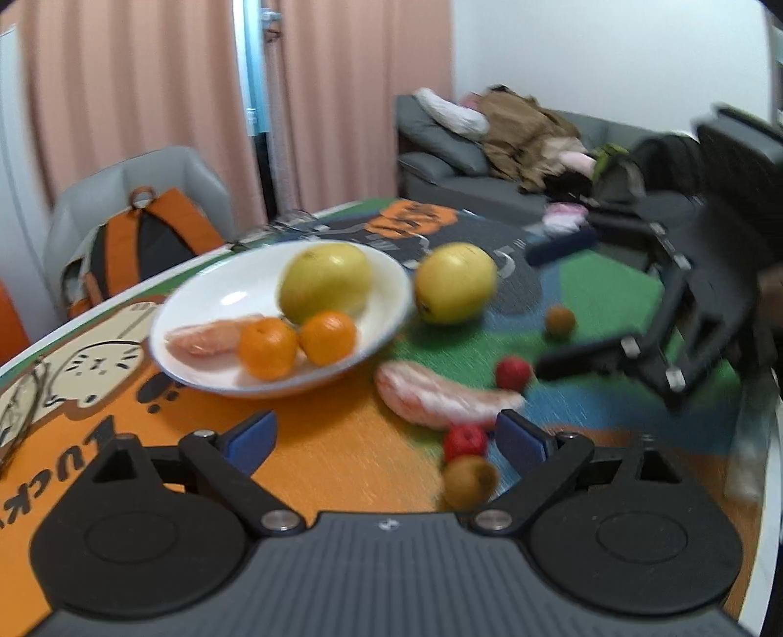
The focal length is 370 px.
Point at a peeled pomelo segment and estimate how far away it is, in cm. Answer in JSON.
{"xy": [411, 390], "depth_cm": 20.2}
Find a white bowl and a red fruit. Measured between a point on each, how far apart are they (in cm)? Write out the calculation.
White bowl: at (240, 286), depth: about 32.1 cm
Red fruit: at (463, 439), depth: about 17.6 cm
Offset in the image plane: about 20.0 cm
Depth offset = 32.1 - 17.6 = 14.5 cm
Total distance = sqrt(offset in the image plane^2 + depth offset^2) = sqrt(20.0^2 + 14.5^2) = 24.7 cm
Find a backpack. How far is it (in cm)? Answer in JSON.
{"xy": [145, 239], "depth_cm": 58.5}
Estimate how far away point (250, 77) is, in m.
1.262
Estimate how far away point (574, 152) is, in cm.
162.1
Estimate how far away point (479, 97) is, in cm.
201.8
